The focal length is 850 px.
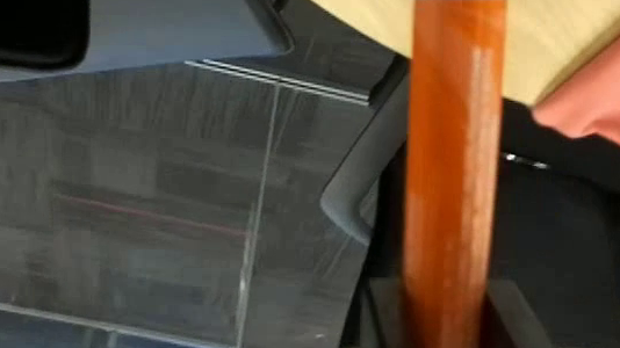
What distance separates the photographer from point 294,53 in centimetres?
193.9

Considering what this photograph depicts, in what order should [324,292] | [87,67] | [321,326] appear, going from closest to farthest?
[87,67] → [324,292] → [321,326]

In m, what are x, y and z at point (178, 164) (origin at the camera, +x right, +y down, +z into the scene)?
(-0.380, -0.027, 2.449)

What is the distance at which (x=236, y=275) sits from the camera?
311.8 cm

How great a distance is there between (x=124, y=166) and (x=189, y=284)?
870mm

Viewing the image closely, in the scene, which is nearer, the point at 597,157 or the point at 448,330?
the point at 448,330

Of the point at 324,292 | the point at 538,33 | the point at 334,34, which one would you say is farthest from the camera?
the point at 324,292

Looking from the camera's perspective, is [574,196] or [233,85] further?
[233,85]

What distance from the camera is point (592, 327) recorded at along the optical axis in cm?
115.5

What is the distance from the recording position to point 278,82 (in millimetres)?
2043

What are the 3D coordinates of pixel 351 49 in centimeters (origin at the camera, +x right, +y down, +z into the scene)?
(8.9, -27.2, 190.2)

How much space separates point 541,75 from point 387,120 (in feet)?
1.003

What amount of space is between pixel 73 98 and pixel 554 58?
181.0cm

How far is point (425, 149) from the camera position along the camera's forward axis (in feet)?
0.490

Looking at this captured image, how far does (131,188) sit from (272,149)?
0.541 m

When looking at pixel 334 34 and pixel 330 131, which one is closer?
pixel 334 34

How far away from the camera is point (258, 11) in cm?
94.7

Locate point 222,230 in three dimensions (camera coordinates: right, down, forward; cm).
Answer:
(-29.1, 18.7, 279.9)

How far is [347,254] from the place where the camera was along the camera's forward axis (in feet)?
9.348

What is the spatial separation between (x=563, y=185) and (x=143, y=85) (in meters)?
1.189

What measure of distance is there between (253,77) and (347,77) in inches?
8.90

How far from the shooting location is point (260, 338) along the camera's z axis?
12.005ft

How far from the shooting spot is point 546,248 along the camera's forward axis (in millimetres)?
1178
